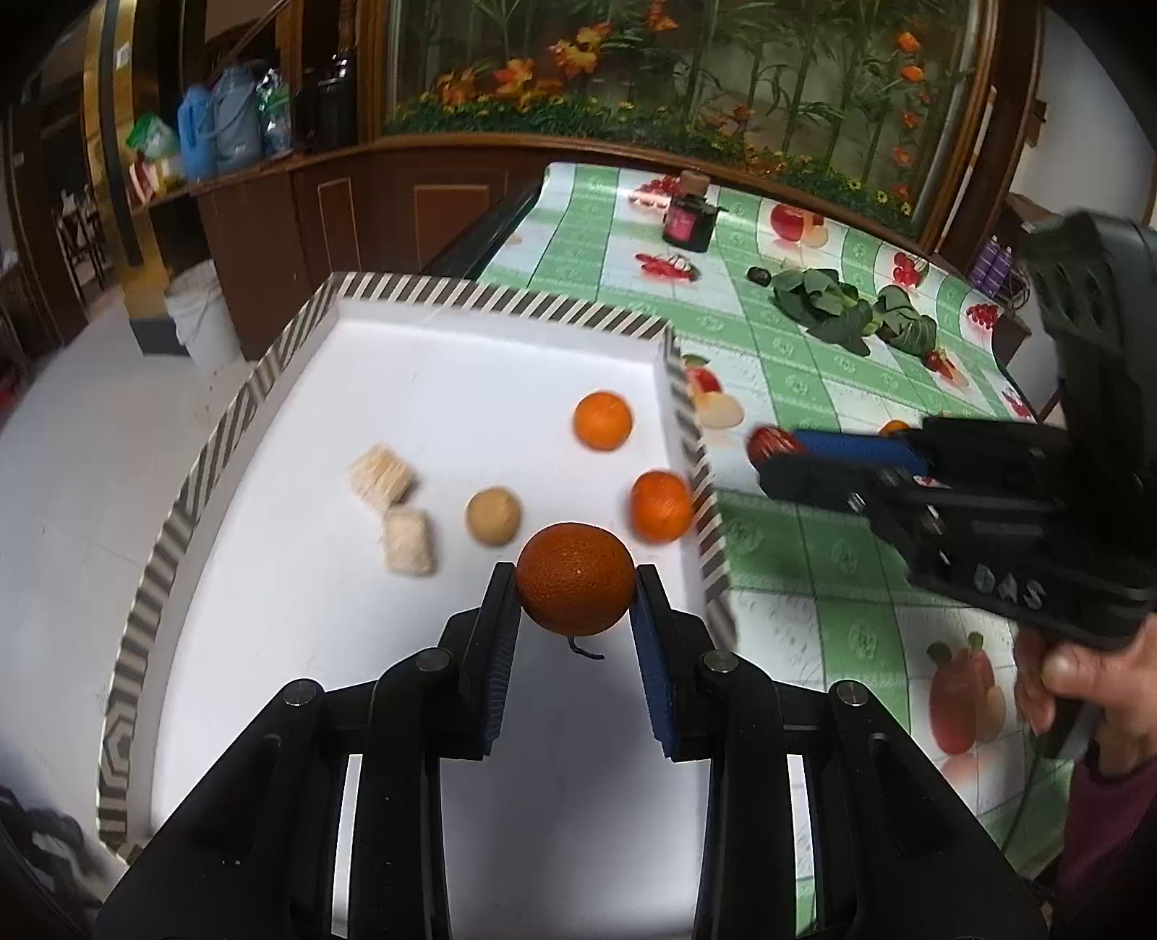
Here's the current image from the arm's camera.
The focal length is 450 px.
<question>Setting something down next to the dark jar but not between the dark jar and the brown round fruit @ 494,515, which side of the dark jar should it go, left or right?</question>
<answer>right</answer>
<question>In a copy of this image mirrored left-to-right, is the brown round fruit @ 494,515 to the right or left of the dark jar?</question>
<answer>right</answer>
<question>For a loop over y counting up from 0 in top-left-origin pixel coordinates, which is reached first, the dark jar or the brown round fruit @ 494,515?</question>
<answer>the dark jar</answer>
<question>Does reaching the dark jar with the camera take a longer move than reaching the brown round fruit @ 494,515?</question>
<answer>yes</answer>
